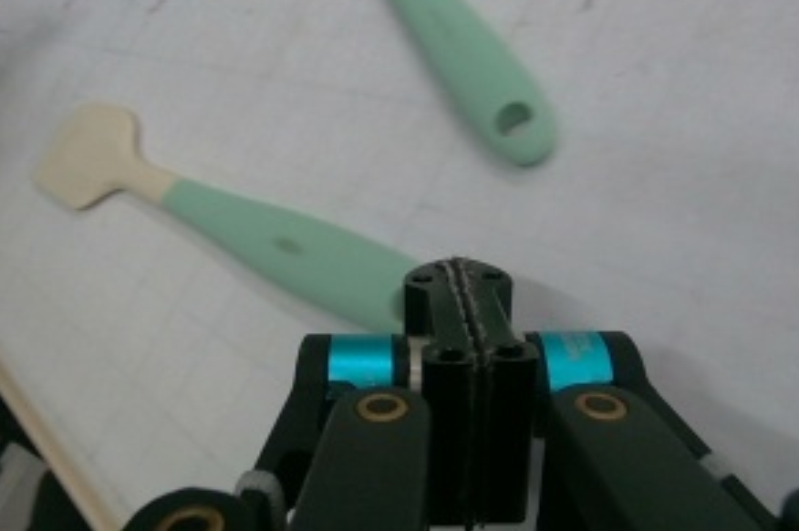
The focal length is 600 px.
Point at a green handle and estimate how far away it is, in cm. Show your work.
Location: (491, 86)
Edges: (439, 74), (493, 33)
Size in the image = √((493 − 439)² + (74 − 33)²) = 68 px
Physical size ≈ 1.5 cm
Depth = focal length × physical size ÷ size in the image = 600 × 1.5 ÷ 68 = 13.2 cm
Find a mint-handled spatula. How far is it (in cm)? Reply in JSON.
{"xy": [321, 261], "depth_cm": 13.9}
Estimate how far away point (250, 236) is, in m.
0.16
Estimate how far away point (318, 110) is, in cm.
16.1
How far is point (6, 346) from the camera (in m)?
0.21
